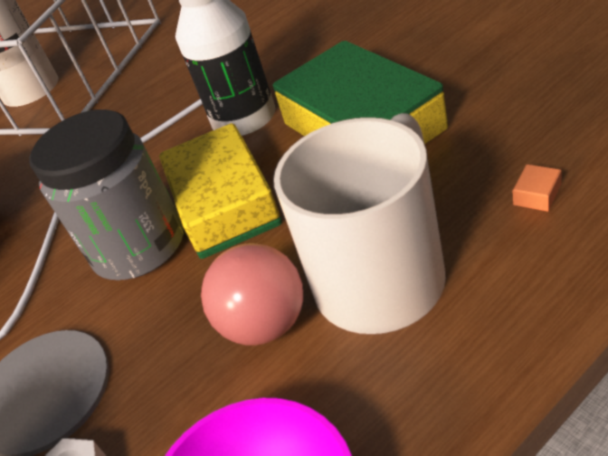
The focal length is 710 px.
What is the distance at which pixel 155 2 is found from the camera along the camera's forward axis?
2.609 ft

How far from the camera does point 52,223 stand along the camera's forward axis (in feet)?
1.749

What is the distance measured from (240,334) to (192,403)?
0.163ft

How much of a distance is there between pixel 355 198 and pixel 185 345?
0.439 feet

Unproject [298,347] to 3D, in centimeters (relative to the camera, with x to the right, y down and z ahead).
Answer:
(-0.3, 6.8, 39.9)

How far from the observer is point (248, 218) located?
1.515 ft

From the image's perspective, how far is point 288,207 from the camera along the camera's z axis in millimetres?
349

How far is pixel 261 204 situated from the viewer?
1.503 feet

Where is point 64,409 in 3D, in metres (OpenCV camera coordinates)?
(-0.137, 0.104, 0.402)

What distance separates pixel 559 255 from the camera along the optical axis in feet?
1.315

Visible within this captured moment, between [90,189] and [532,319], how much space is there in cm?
26.0

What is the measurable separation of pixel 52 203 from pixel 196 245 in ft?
0.304

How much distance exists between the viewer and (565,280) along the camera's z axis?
388mm

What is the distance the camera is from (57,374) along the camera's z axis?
0.423 metres

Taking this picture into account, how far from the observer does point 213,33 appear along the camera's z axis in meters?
0.507

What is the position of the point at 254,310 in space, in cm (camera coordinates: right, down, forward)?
(-2.6, 4.3, 37.0)
